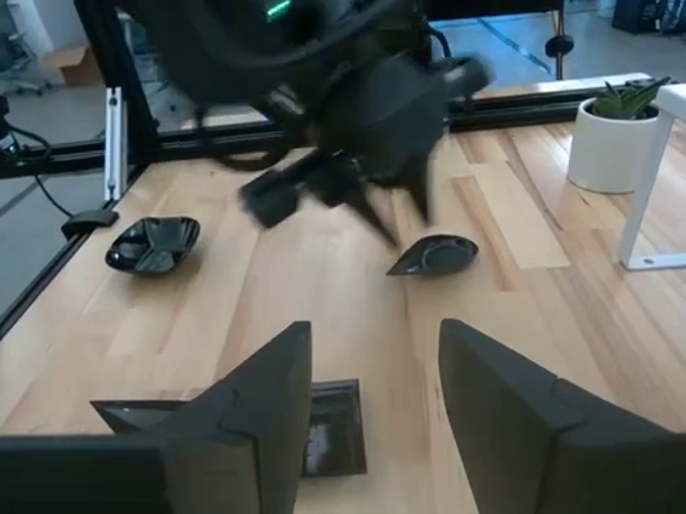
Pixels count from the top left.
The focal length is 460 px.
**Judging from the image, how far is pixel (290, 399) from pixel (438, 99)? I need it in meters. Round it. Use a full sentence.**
Going straight from pixel (290, 399) to pixel (438, 99) covers 0.21 metres.

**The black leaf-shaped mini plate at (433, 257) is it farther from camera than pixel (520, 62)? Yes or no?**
no

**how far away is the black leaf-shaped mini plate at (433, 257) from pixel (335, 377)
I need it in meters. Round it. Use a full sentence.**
The black leaf-shaped mini plate at (433, 257) lies at a distance from pixel (335, 377) of about 0.13 metres.

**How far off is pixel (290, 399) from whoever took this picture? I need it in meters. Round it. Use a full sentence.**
Pixel (290, 399) sits 0.07 metres from the camera.

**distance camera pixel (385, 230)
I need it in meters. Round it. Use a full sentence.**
Pixel (385, 230) lies at roughly 0.33 metres from the camera.

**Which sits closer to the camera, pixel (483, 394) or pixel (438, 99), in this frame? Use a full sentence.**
In this photo, of pixel (483, 394) and pixel (438, 99), the one closer to the camera is pixel (483, 394).

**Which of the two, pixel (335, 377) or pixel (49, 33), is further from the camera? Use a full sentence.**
Out of pixel (335, 377) and pixel (49, 33), the one further from the camera is pixel (49, 33).

